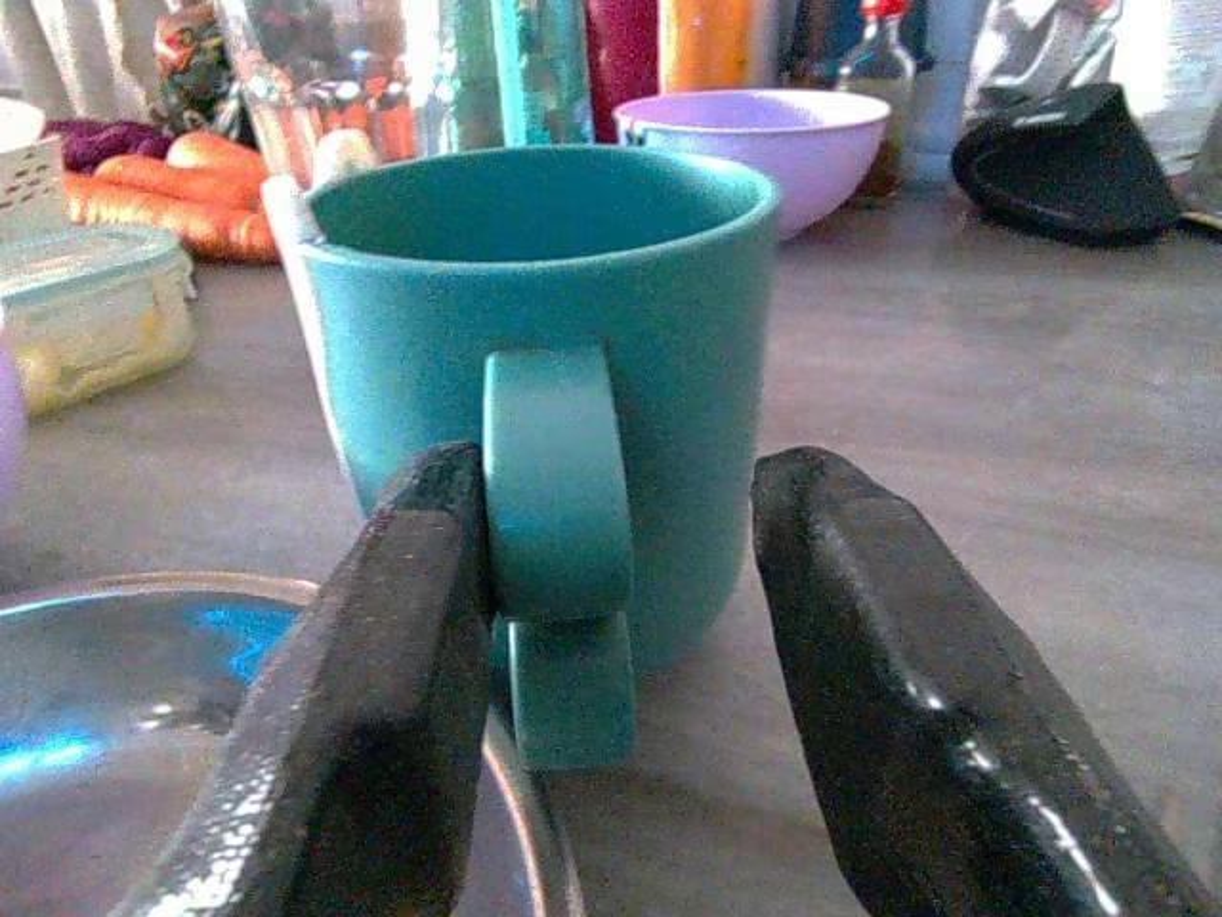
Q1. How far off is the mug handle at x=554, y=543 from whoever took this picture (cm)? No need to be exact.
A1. About 9 cm.

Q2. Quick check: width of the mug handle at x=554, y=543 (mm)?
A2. Looks like 16 mm.

